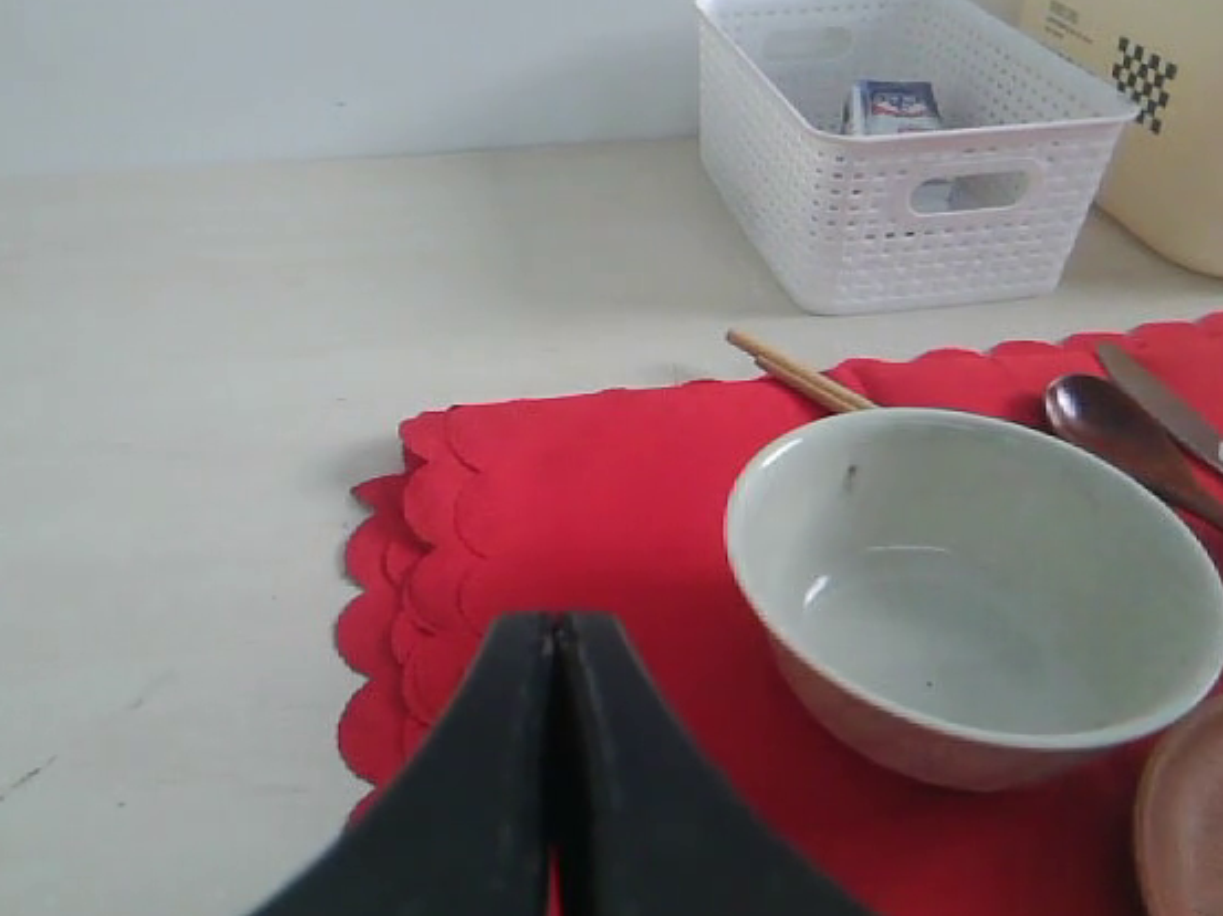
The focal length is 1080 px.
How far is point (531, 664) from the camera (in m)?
0.101
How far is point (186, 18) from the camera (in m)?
0.602
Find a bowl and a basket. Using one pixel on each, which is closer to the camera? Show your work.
Bowl: at (985, 605), depth ≈ 34.8 cm
Basket: at (828, 206), depth ≈ 46.7 cm
Depths: 34.8 < 46.7
Answer: bowl
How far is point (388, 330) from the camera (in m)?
0.500
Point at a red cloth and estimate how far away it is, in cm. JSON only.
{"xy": [582, 501], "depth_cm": 39.0}
